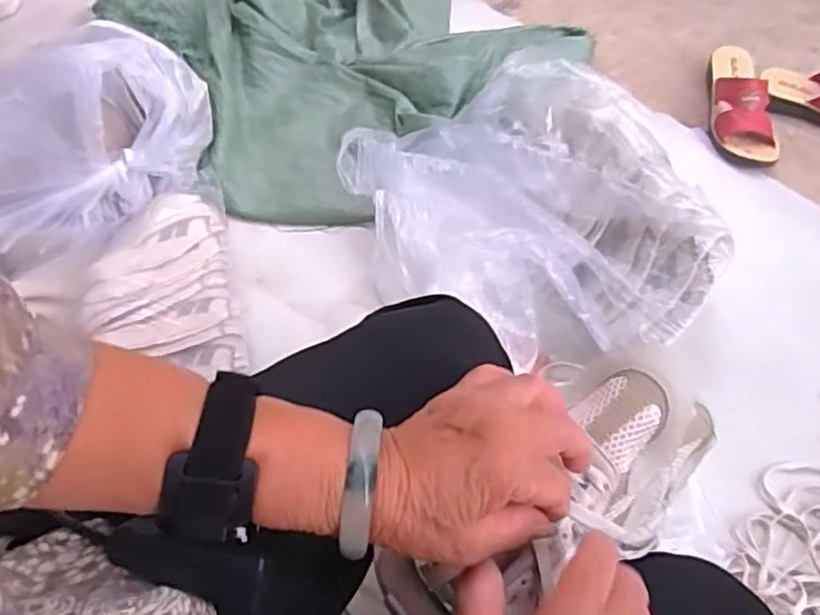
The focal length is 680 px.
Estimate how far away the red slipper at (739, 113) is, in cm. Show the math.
Edge pixels: (728, 45), (750, 164)
True span across the line of sight ≈ 18.1 cm
Apparent span = √((750 - 728)² + (164 - 45)²) = 121 px
Depth = focal length · true span / apparent span = 680 · 18.1 / 121 = 101.7 cm
